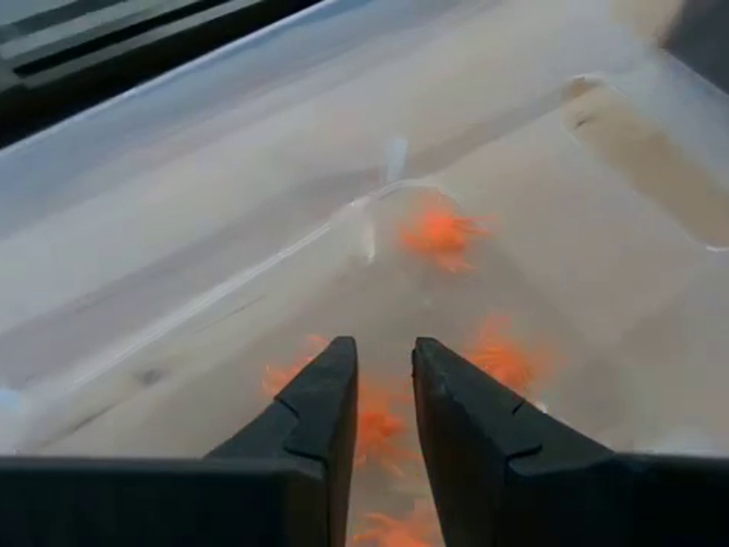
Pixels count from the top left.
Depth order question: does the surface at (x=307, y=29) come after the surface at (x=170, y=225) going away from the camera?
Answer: Yes
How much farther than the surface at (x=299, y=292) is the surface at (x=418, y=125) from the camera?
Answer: In this image, the surface at (x=418, y=125) is behind the surface at (x=299, y=292) by roughly 3.5 cm.
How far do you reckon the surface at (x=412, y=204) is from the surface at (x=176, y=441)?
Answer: The Euclidean distance from the surface at (x=412, y=204) to the surface at (x=176, y=441) measures 11.4 cm.
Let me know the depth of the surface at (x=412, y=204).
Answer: The surface at (x=412, y=204) has a depth from the camera of 18.6 cm.
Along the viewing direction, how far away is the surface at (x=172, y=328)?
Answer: Along the camera's viewing axis, the surface at (x=172, y=328) is 15.9 cm out.
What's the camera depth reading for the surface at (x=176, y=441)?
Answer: Seen from the camera, the surface at (x=176, y=441) lies at a depth of 14.5 cm.
